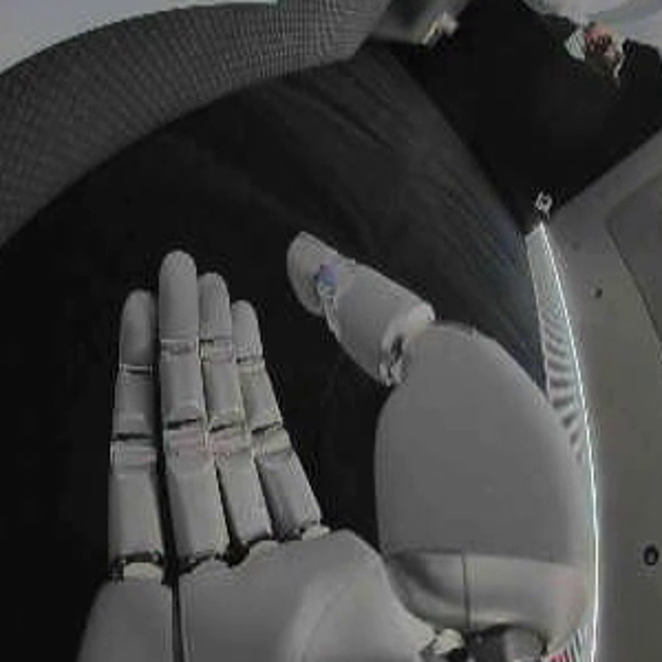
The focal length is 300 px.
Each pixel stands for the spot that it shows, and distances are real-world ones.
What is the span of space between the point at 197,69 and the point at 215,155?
7.5cm

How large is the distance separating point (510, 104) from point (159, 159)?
256.0 centimetres

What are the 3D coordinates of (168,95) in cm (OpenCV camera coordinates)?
(-14.6, -17.3, 21.5)

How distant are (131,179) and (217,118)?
0.130 m

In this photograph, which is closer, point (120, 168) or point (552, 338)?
point (120, 168)

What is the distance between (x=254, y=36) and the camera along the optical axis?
26.2cm

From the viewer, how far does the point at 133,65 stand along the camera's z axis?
154mm

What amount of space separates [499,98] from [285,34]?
2306 millimetres

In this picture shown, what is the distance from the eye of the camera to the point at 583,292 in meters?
1.694

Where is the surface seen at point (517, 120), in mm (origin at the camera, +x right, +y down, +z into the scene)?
(1472, -1376, 1882)

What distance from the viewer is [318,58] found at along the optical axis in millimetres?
454

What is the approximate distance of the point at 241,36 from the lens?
244mm

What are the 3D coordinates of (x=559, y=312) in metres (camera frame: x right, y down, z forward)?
(1.729, -0.144, 1.853)

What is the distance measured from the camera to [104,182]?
0.618 ft

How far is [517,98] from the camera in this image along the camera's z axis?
5.765 feet

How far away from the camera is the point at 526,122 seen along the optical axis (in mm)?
1871

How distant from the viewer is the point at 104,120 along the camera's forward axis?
16.3 cm

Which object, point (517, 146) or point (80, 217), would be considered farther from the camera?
point (517, 146)

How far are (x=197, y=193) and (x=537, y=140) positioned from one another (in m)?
2.762

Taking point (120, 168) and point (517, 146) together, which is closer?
point (120, 168)

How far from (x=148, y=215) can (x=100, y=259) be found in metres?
0.054
